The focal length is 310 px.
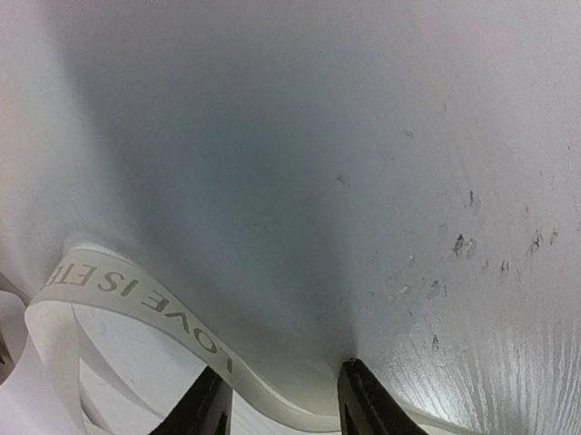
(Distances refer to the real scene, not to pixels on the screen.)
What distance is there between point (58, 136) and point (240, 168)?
6.9 centimetres

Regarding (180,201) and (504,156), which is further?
(180,201)

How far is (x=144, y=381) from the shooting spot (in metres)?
0.12

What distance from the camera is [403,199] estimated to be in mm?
74

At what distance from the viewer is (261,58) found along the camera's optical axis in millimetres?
69

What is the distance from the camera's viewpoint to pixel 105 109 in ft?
0.26

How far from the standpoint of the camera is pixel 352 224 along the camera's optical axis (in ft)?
0.26

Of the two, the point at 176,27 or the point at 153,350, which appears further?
the point at 153,350

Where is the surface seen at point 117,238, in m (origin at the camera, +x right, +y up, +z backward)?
(-0.056, -0.007, -0.094)

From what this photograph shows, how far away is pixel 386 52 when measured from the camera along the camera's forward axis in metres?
0.06

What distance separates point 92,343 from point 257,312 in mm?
90

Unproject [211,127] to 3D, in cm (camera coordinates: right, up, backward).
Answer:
(-1.9, 2.3, -7.7)

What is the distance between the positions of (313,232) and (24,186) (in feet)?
0.38

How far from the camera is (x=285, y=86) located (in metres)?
0.07

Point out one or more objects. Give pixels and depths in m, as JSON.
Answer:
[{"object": "table", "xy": [381, 181], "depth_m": 0.073}, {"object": "printed cream ribbon", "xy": [145, 304], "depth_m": 0.087}]

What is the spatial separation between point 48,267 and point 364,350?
131 millimetres

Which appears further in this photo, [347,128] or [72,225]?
[72,225]

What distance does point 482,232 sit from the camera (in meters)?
0.07
